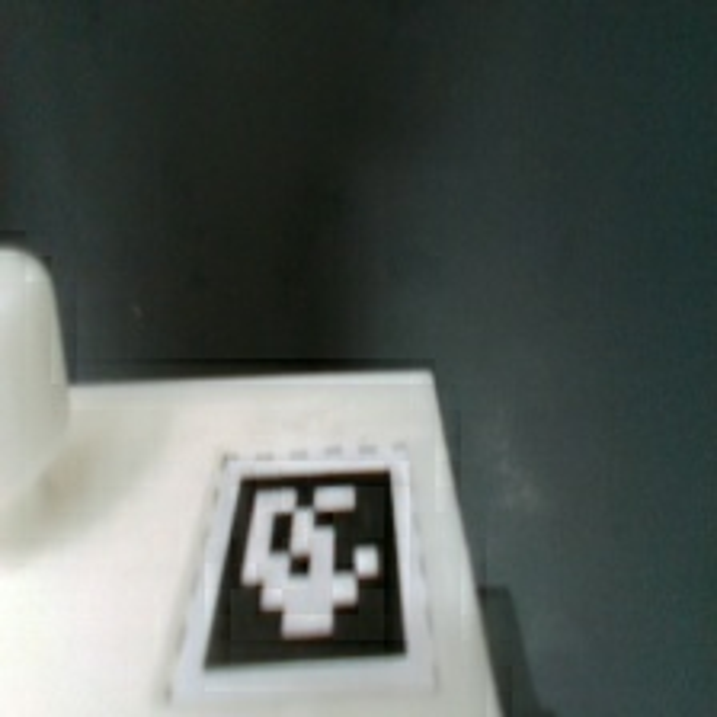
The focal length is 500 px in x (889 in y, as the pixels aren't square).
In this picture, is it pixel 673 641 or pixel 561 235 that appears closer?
pixel 561 235

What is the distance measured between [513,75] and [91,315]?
0.365ft

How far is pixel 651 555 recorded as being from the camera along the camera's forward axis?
0.149 metres

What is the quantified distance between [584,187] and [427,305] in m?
0.041

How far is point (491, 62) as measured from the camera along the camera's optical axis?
11.8 centimetres

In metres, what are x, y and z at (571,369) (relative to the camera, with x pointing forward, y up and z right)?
(0.136, -0.003, 0.056)

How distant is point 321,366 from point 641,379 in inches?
3.39

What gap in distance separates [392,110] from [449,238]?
23 millimetres

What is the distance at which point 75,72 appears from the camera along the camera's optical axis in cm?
11.8

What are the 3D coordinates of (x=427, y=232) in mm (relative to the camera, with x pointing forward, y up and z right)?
(127, 17, 16)

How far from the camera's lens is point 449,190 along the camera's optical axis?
0.125 meters

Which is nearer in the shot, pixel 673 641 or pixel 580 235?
pixel 580 235

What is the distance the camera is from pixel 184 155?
123 millimetres

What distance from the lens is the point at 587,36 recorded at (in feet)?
0.384

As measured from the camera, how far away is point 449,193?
0.410ft

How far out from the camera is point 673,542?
0.149 meters

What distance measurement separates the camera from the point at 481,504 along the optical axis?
0.145 meters

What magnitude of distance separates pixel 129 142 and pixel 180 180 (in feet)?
0.041

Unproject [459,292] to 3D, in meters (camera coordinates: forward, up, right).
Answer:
(0.131, 0.009, 0.025)

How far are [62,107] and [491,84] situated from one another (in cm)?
10.1
